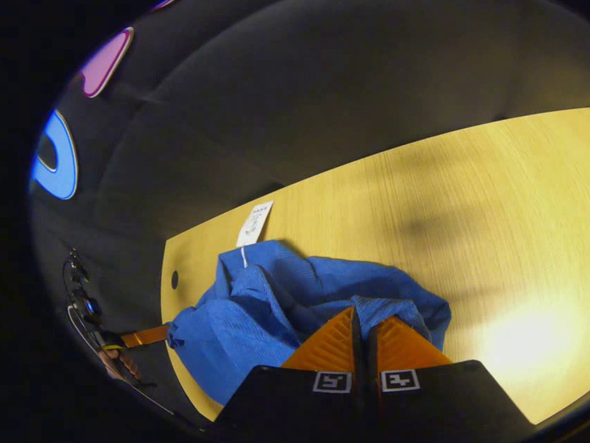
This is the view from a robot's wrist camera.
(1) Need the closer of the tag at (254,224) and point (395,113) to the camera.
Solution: It looks like point (395,113) is nearer.
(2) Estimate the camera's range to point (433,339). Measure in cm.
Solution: Point (433,339) sits about 13.3 centimeters away.
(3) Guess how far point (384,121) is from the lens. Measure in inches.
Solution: Around 8.0 inches.
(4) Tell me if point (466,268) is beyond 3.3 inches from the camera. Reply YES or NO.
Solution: YES
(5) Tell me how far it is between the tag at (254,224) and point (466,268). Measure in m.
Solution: Around 0.298 meters.
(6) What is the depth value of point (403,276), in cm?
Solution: It's about 18.3 centimeters away.
